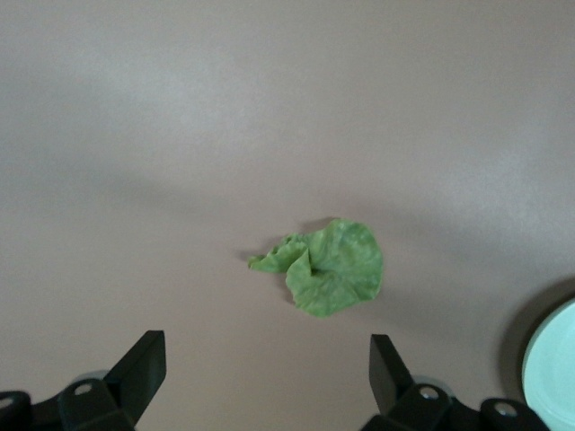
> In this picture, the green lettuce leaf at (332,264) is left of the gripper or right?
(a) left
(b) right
b
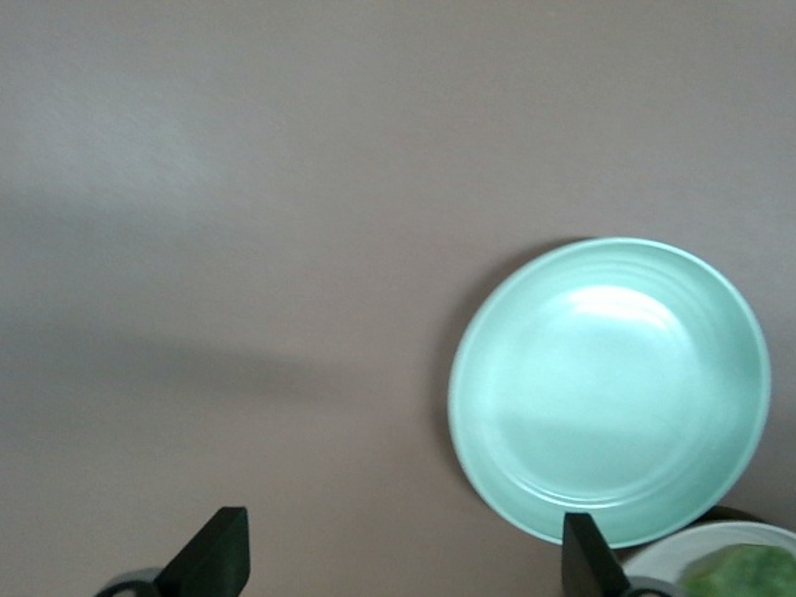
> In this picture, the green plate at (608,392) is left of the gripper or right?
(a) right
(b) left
a
